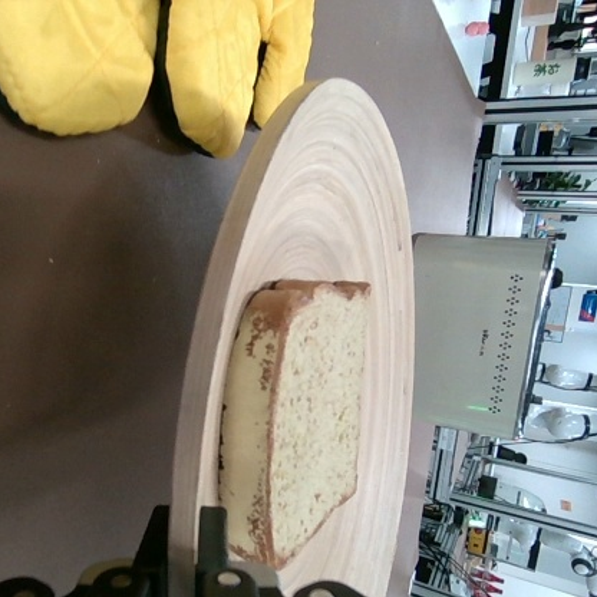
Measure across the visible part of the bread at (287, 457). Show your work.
True size ~ 9.9 cm
Opposite edges: (280, 569), (300, 280)
Apparent size = sqrt((300 - 280)**2 + (569 - 280)**2) = 290 px
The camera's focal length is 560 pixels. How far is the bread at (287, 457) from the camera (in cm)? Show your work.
Depth = focal length * true size / apparent size = 560 * 9.9 / 290 = 19.1 cm
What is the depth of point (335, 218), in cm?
24.0
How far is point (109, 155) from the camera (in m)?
0.234
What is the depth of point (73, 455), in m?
0.239
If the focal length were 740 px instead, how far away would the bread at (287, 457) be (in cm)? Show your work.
Depth = focal length * true size / apparent size = 740 * 9.9 / 290 = 25.3 cm
